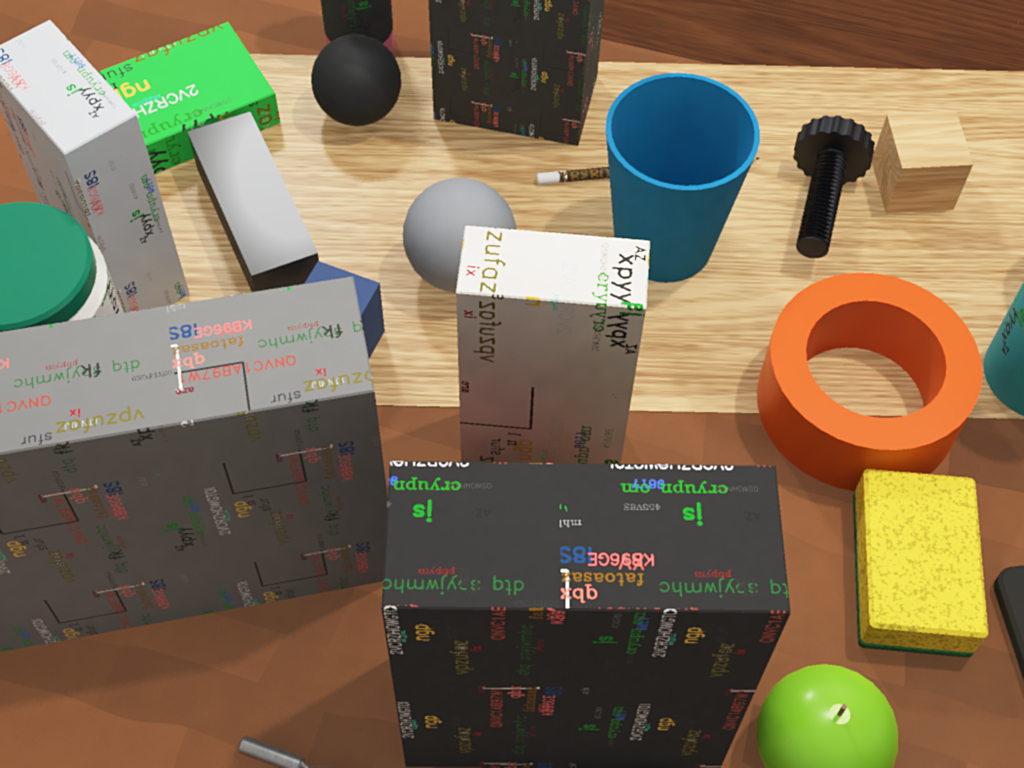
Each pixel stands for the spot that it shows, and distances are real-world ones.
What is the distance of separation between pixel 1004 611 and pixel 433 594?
14.03 inches

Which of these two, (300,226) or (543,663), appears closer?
(543,663)

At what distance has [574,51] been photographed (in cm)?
86.2

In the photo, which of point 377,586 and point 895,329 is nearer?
point 377,586

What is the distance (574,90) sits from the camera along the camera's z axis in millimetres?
889

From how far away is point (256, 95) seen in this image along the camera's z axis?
2.993 ft

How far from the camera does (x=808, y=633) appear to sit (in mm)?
761

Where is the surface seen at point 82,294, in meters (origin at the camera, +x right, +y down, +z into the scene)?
(-0.209, -0.044, 0.712)

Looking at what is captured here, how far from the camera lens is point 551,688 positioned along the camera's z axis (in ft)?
2.049

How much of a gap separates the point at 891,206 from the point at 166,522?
19.21 inches

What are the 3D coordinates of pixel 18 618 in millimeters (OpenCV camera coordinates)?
(-243, 116, 720)

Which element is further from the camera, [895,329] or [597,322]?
[895,329]

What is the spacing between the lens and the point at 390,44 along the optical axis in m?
0.967

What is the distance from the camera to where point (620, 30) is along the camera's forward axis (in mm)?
1924

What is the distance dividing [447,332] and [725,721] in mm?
300

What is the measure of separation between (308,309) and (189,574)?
0.552 feet

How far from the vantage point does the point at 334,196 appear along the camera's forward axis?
908 mm
